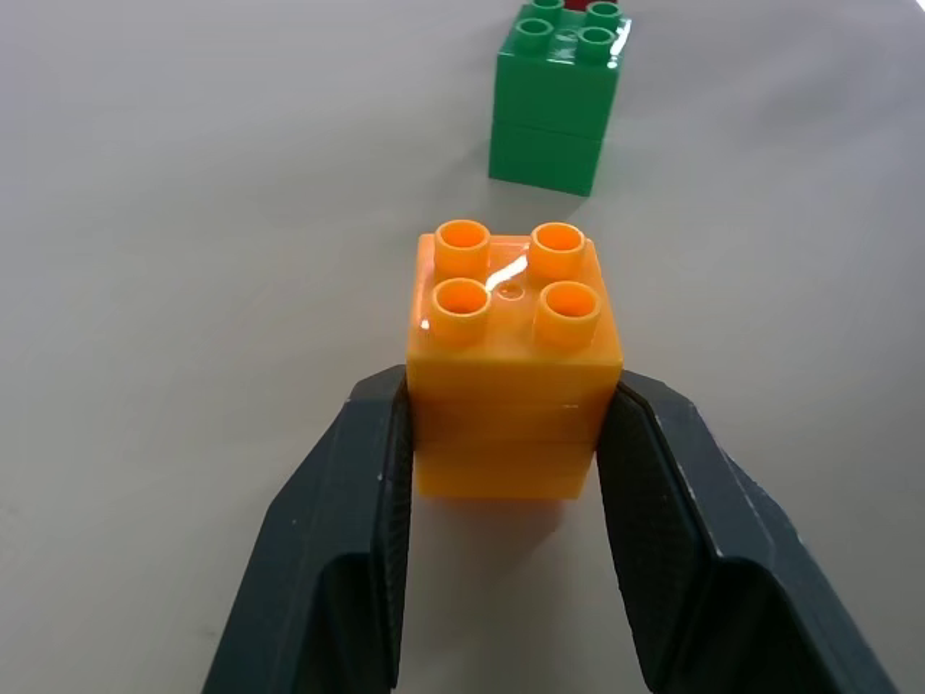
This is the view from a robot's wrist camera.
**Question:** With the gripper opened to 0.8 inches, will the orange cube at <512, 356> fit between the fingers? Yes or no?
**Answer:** no

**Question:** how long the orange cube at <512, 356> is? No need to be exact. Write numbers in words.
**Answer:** two inches

